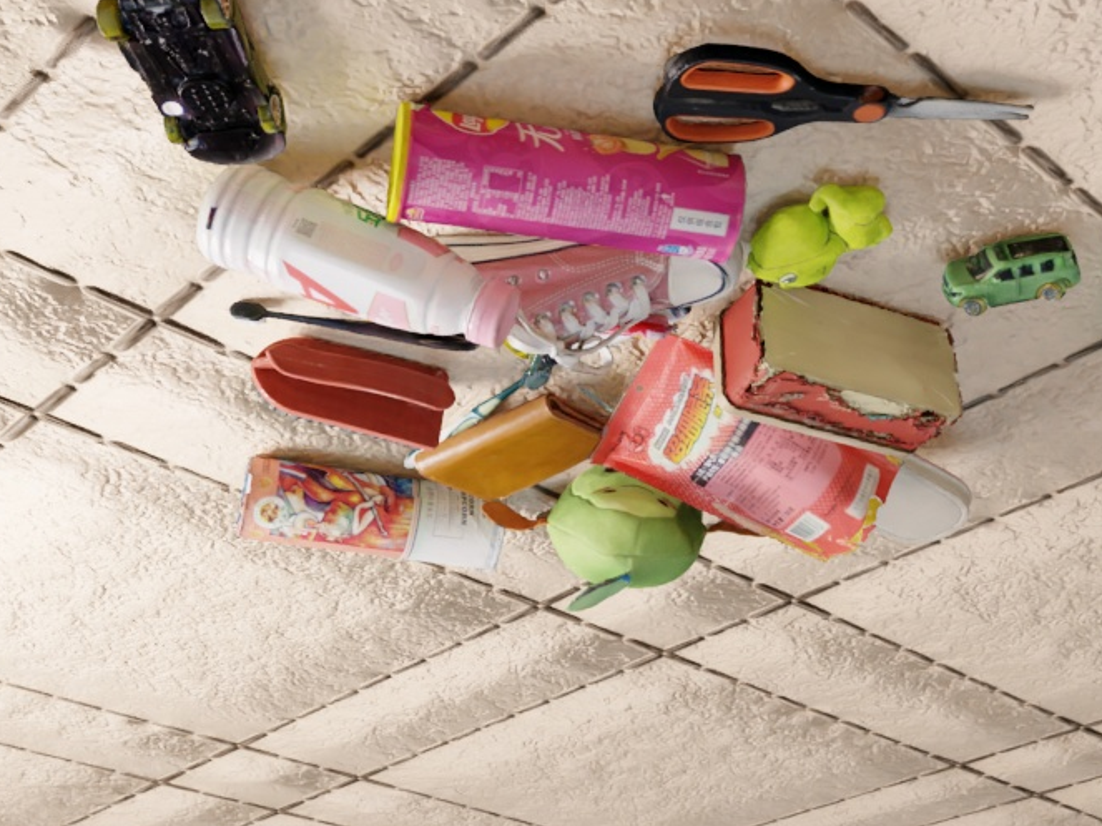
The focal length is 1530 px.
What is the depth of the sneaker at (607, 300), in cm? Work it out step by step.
Opposite edges: (439, 240), (738, 260)
True span across the view ~ 19.8 cm
Apparent span = sqrt((738 - 439)**2 + (260 - 240)**2) = 300 px
Depth = focal length * true span / apparent span = 1530 * 19.8 / 300 = 101.0 cm
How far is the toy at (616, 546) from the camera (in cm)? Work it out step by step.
Opposite edges: (484, 507), (747, 533)
True span across the view ~ 20.8 cm
Apparent span = sqrt((747 - 484)**2 + (533 - 507)**2) = 264 px
Depth = focal length * true span / apparent span = 1530 * 20.8 / 264 = 120.5 cm
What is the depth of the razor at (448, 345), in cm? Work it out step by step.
Opposite edges: (362, 333), (553, 371)
True span across the view ~ 13.8 cm
Apparent span = sqrt((553 - 362)**2 + (371 - 333)**2) = 195 px
Depth = focal length * true span / apparent span = 1530 * 13.8 / 195 = 108.3 cm
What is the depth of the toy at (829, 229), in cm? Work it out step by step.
Opposite edges: (749, 271), (885, 199)
True span across the view ~ 10.1 cm
Apparent span = sqrt((885 - 749)**2 + (271 - 199)**2) = 154 px
Depth = focal length * true span / apparent span = 1530 * 10.1 / 154 = 100.3 cm
